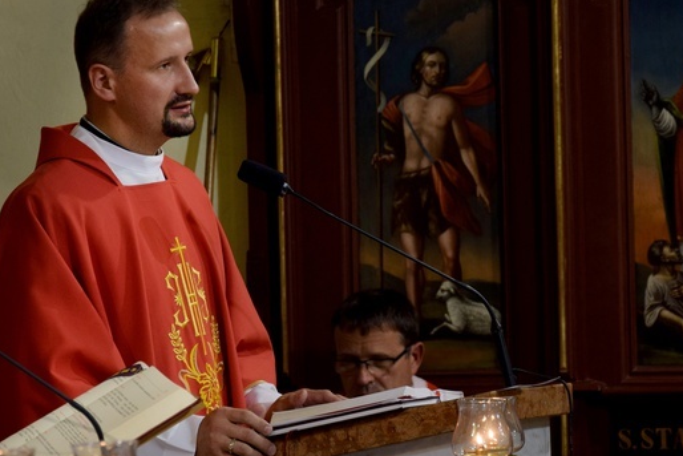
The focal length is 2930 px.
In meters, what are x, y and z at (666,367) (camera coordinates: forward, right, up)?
(9.98, 1.10, -0.47)

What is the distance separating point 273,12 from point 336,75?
33 cm

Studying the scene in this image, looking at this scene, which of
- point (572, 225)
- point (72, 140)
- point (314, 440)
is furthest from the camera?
point (572, 225)

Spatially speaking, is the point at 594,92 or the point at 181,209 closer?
the point at 181,209

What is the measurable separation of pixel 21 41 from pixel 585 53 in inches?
76.3

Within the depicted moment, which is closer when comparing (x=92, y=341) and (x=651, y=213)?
(x=92, y=341)

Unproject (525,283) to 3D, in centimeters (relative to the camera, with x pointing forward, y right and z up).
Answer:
(1007, 63, -19)

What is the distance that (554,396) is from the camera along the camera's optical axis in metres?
5.83

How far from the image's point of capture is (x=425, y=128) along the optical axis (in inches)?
404

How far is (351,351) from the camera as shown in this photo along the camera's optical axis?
932 cm

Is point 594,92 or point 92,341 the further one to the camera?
point 594,92

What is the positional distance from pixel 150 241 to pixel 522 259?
285 cm

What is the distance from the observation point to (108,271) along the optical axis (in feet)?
23.4

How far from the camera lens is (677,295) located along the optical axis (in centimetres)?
1001

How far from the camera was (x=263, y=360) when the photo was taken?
26.0 feet

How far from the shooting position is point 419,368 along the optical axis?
33.1 ft

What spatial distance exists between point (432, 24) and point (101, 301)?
3497mm

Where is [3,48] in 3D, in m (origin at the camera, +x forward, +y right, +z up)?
(10.05, -1.16, 0.62)

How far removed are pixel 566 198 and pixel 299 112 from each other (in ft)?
3.29

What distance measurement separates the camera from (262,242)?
10286 mm

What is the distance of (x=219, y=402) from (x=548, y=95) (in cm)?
284

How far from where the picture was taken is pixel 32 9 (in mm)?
10122

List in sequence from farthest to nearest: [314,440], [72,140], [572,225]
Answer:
[572,225] > [72,140] > [314,440]
